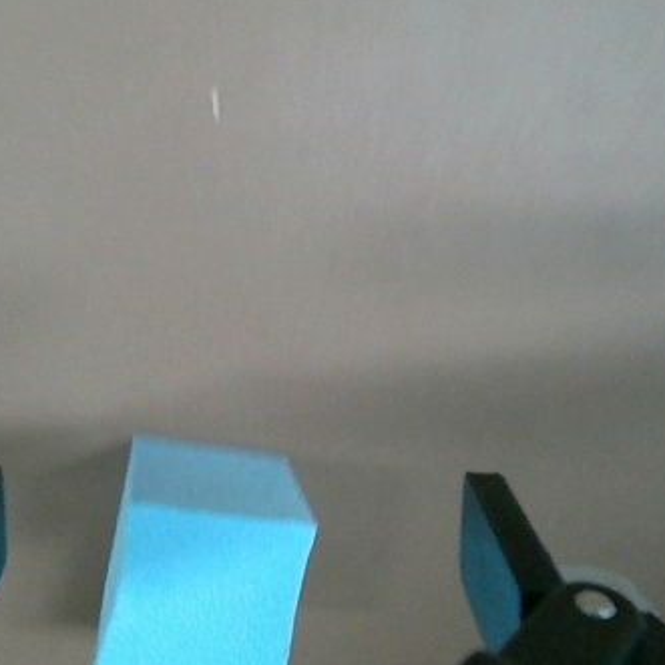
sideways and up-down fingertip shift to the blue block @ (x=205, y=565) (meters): 0.011 left; 0.036 down
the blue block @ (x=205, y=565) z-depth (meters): 0.213
